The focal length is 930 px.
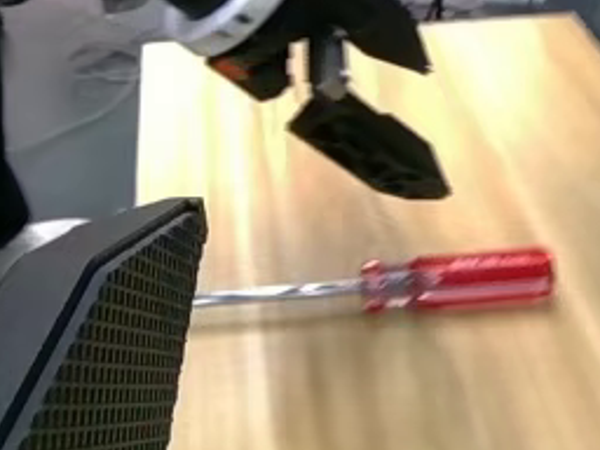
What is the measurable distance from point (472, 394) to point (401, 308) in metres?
0.055

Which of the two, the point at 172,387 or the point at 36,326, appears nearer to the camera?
the point at 36,326

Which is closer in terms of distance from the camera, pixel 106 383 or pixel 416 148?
pixel 106 383

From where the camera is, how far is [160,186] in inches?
18.71

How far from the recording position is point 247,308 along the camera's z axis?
405 millimetres

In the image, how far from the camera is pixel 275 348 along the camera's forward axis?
0.386 meters

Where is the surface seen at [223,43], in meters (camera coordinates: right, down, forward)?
(-0.025, -0.061, 0.311)

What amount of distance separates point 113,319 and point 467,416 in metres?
0.292

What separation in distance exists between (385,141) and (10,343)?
0.916 ft

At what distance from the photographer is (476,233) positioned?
0.439 m

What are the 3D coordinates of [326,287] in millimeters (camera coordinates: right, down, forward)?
(13, 26, 404)

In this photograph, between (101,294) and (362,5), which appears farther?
(362,5)

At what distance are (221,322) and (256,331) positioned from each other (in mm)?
16

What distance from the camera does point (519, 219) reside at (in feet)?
1.464

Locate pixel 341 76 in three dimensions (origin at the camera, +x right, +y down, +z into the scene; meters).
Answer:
(0.015, -0.053, 0.329)

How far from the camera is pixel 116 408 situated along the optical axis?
81mm

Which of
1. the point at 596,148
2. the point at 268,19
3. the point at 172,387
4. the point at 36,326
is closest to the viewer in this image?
the point at 36,326

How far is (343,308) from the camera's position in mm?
403

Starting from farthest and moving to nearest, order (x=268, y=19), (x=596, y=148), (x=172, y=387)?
(x=596, y=148), (x=268, y=19), (x=172, y=387)

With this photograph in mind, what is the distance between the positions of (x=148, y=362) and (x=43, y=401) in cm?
2.1

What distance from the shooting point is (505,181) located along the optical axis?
1.548 ft

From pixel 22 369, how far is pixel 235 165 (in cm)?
42.2

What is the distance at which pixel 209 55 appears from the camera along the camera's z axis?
31.6cm
